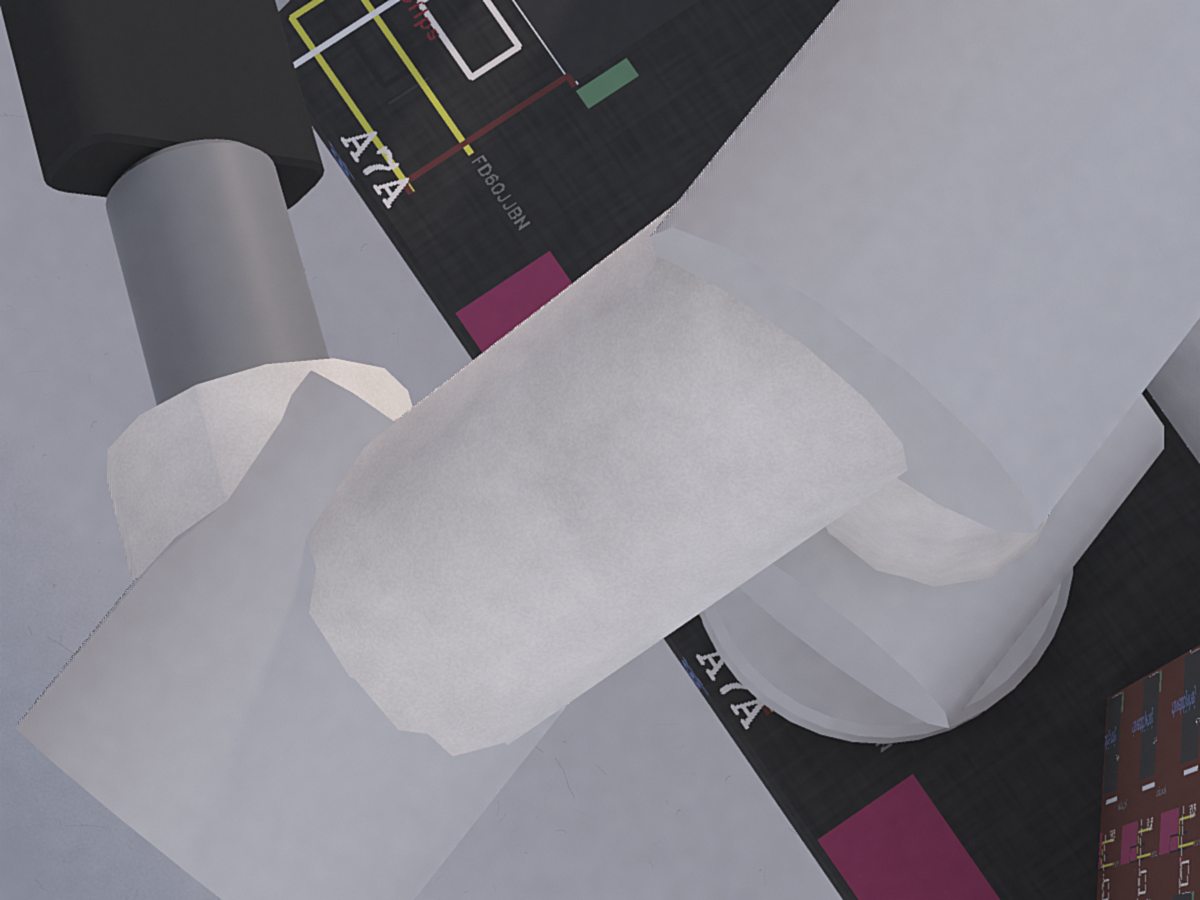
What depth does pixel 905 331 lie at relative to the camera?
66.6cm

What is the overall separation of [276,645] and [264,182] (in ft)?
0.49

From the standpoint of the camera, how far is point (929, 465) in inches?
28.58

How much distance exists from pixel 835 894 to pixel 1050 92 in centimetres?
130.7

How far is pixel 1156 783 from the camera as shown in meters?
1.09

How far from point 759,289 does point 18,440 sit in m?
1.34

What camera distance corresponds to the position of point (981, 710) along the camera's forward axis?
3.875 ft

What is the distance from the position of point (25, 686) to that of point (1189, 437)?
3.076ft

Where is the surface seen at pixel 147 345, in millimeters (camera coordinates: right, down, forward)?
(-119, -28, 856)

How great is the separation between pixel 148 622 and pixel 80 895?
46.31 inches

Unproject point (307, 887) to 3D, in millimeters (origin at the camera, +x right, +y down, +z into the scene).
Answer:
(-70, 105, 779)

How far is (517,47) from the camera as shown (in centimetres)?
125.4

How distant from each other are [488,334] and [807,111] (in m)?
0.55

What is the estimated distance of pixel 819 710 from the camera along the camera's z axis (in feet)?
3.86

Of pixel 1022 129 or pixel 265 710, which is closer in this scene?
pixel 1022 129

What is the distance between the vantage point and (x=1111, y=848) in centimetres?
117.6

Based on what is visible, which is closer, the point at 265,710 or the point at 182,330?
the point at 265,710

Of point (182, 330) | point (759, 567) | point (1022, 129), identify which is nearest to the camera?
point (1022, 129)

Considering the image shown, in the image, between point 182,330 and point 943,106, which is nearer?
point 943,106

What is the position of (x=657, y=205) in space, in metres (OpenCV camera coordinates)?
(0.022, -0.094, 1.244)

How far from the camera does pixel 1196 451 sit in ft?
4.01

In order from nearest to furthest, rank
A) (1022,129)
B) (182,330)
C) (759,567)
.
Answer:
1. (1022,129)
2. (759,567)
3. (182,330)

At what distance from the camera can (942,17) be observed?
68.5 cm
